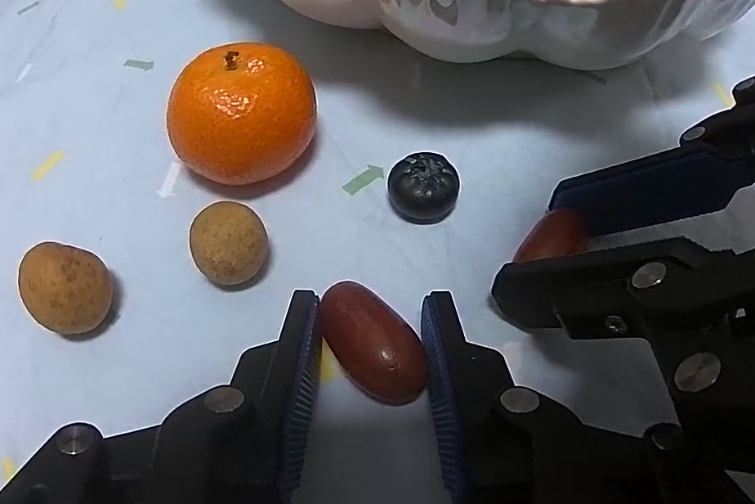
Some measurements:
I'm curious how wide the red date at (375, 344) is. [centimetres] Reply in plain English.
The real-world width of the red date at (375, 344) is close to 1.9 cm.
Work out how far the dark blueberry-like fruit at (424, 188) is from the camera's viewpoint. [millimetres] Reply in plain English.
The dark blueberry-like fruit at (424, 188) sits 141 mm from the camera.
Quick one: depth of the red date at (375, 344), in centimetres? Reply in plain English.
From where the picture was taken, the red date at (375, 344) is about 10.8 cm away.
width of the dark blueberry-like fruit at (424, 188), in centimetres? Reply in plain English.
In reality, the dark blueberry-like fruit at (424, 188) is 2.1 cm wide.
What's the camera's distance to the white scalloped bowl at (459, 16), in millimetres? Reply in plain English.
The distance between the lens and the white scalloped bowl at (459, 16) is 129 mm.
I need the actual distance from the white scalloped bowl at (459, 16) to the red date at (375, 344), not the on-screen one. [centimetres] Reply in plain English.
distance from the white scalloped bowl at (459, 16) to the red date at (375, 344) is roughly 8.6 cm
